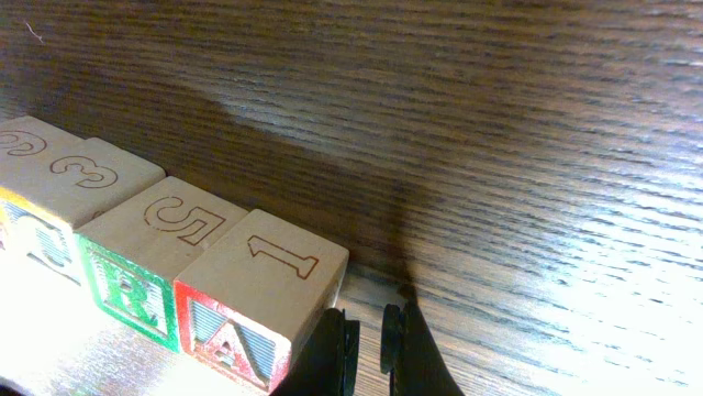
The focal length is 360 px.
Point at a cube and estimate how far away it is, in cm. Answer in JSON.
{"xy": [149, 237], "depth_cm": 8.6}
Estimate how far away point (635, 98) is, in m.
0.06
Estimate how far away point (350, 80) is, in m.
0.07
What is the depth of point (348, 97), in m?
0.07
